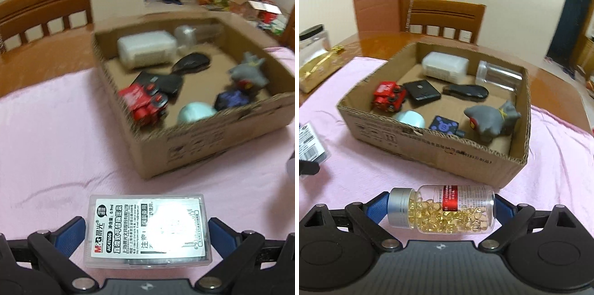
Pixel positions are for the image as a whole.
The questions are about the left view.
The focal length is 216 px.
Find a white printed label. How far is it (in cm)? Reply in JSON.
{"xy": [148, 230], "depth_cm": 13.8}
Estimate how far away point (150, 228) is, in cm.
13.9
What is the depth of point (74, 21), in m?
1.572
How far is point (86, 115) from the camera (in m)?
0.290
